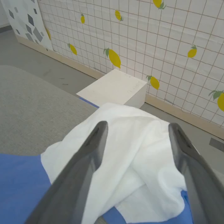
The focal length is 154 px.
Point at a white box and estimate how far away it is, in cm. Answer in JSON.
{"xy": [114, 88], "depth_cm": 75.7}
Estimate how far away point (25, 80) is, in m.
0.41
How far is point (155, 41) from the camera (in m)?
0.65
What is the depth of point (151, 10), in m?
0.59
